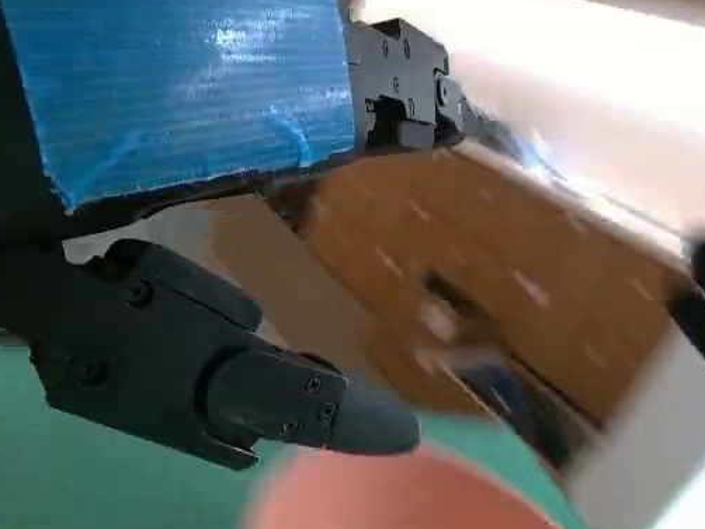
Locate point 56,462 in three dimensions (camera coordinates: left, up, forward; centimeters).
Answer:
(17.8, -11.9, 33.3)

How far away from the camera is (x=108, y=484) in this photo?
333 mm

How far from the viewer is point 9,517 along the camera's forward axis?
29.2 centimetres

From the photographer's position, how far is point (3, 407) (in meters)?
0.354

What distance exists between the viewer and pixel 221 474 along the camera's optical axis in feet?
1.230

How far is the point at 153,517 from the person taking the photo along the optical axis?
0.325 metres

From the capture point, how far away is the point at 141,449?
367 millimetres

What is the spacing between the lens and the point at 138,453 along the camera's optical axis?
36.4 centimetres

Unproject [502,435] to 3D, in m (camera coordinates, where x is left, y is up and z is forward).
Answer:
(-0.154, -0.176, 0.564)

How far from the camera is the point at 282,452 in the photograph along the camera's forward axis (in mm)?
421

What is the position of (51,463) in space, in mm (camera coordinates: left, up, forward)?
(180, -119, 331)

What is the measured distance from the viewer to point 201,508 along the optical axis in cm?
34.4
